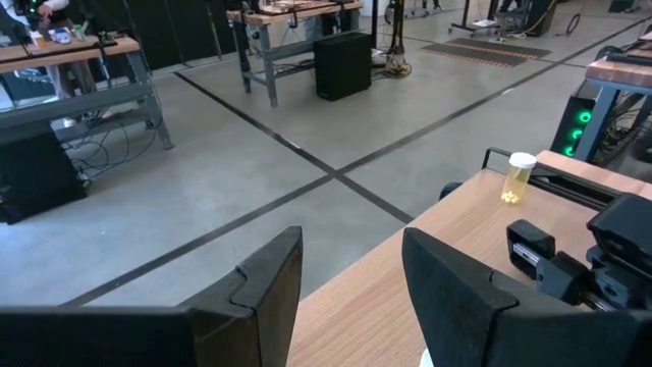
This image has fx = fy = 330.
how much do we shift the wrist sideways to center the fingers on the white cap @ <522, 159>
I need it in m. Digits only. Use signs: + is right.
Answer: 0.215
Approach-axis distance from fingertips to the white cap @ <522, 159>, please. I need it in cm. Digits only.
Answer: 27.4
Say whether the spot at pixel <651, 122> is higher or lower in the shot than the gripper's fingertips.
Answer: higher
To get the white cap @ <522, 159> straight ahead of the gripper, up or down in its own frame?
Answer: down
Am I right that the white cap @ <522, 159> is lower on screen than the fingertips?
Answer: no
